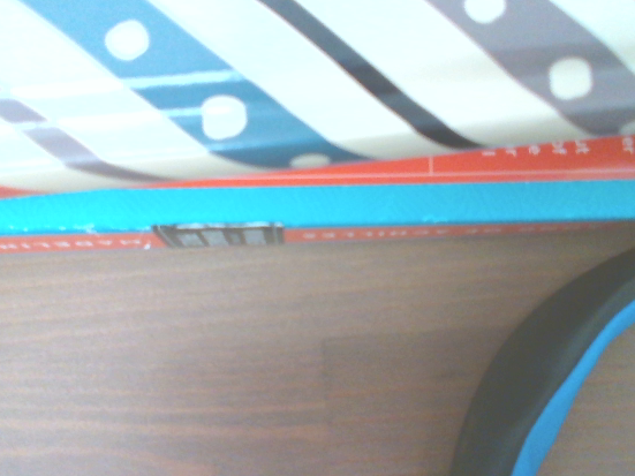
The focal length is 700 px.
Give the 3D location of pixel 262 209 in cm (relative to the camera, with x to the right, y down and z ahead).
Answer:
(-1.0, -0.5, 12.1)

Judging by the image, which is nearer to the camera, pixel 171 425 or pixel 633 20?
pixel 633 20

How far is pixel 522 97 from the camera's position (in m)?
0.08

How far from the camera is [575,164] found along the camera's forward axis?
0.12 meters

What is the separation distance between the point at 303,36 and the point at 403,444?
95 mm

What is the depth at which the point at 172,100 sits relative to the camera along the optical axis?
0.08 meters

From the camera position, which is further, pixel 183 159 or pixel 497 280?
pixel 497 280

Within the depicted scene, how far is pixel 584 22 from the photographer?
82 mm

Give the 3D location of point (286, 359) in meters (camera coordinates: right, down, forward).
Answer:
(-0.006, 0.025, 0.145)

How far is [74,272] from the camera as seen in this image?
0.14 m

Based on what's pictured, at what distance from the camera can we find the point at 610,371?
0.15 m

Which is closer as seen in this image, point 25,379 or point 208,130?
point 208,130

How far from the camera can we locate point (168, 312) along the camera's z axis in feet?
0.47

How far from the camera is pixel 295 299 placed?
0.14m

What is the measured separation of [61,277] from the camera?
0.14 m

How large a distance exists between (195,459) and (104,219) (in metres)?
0.06

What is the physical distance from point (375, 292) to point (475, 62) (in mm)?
72

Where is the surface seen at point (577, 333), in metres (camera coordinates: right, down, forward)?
(0.048, 0.017, 0.130)

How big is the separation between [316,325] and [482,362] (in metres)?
0.04

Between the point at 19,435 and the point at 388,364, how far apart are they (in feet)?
0.25

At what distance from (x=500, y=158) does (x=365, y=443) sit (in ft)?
0.21
